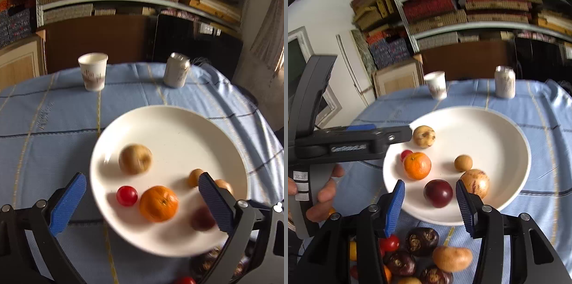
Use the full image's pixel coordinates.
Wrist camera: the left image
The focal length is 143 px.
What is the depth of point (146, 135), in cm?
25.5
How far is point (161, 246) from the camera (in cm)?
12.8
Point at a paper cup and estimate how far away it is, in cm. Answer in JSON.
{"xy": [93, 71], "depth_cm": 29.4}
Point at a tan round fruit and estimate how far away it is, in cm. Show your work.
Position in the image: (135, 159)
Edges: (119, 159), (152, 159)
Size in the image = 152 - 119 = 33 px
Actual size ~ 4.4 cm
Depth = focal length * actual size / size in the image = 143 * 4.4 / 33 = 19.1 cm
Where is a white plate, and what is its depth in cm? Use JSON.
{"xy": [190, 126], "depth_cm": 27.5}
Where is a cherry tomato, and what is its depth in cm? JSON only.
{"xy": [127, 196], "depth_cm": 16.3}
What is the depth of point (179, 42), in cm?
94.9
